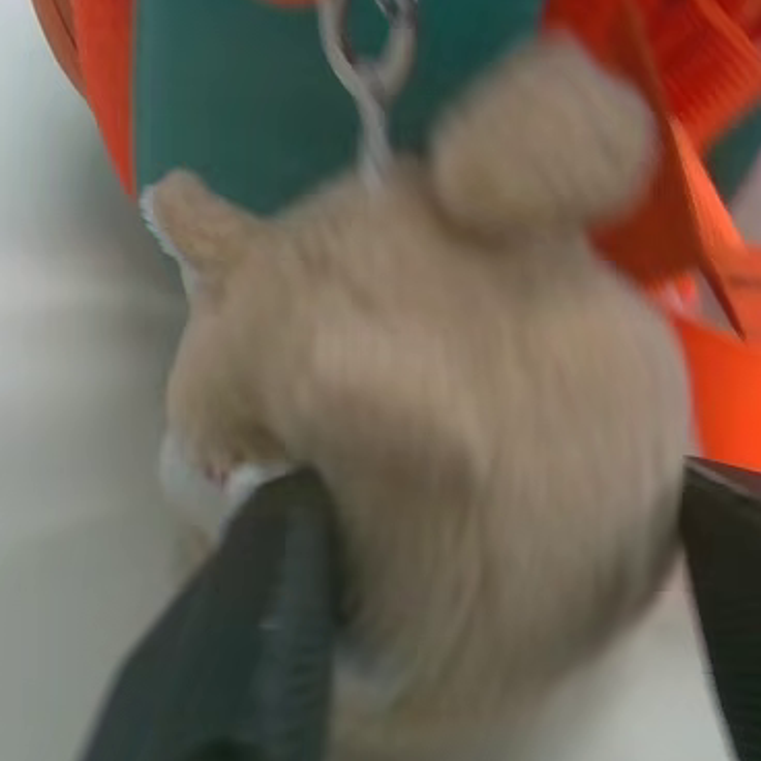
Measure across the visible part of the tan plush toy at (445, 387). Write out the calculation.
True size ≈ 6.0 cm
Endpoints: (372, 184), (554, 684)
Apparent size = sqrt((554 - 372)^2 + (684 - 184)^2) = 532 px
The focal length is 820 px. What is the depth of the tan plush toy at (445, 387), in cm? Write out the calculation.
Distance from the camera = focal length * true size / apparent size = 820 * 6.0 / 532 = 9.2 cm
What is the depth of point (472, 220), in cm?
8.8
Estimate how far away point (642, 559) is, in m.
0.090
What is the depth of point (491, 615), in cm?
8.5
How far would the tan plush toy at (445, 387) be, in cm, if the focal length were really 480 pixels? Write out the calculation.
Distance from the camera = focal length * true size / apparent size = 480 * 6.0 / 532 = 5.4 cm
